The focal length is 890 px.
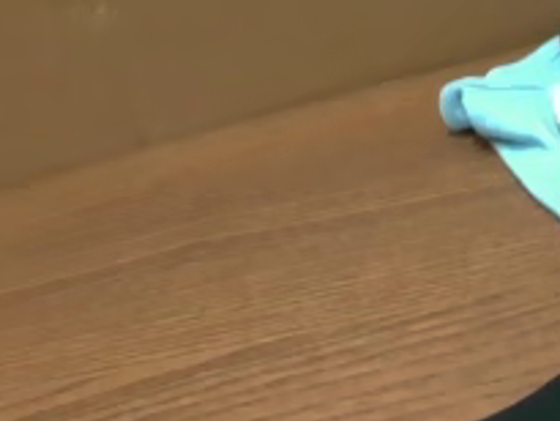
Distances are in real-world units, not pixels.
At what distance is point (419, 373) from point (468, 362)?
0.020 m

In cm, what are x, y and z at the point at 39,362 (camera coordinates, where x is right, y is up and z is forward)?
(-12.4, -7.7, 45.0)

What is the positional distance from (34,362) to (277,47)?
279mm

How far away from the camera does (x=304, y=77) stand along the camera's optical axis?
2.057 feet

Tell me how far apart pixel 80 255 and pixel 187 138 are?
5.67 inches

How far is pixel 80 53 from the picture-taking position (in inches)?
23.85

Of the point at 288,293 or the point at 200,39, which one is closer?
the point at 288,293

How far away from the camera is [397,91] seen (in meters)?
0.610

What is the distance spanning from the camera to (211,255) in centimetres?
49.5

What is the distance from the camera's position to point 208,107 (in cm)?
63.7

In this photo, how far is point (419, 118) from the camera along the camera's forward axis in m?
0.566

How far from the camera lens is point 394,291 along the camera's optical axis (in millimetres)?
426

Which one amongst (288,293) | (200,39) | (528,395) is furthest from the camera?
(200,39)

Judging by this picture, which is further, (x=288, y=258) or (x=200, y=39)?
(x=200, y=39)

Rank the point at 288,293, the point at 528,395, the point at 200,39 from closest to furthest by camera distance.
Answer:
the point at 528,395, the point at 288,293, the point at 200,39

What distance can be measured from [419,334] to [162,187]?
241 mm

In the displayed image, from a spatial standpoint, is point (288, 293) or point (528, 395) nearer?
point (528, 395)

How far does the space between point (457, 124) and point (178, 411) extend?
244 mm

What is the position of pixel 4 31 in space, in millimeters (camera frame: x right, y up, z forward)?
(-192, 124, 593)

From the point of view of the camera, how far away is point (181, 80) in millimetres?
623

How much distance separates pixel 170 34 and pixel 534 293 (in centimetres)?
31.6

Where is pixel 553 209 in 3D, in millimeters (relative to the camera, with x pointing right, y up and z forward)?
(130, 1, 442)

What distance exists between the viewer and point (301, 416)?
37.0cm
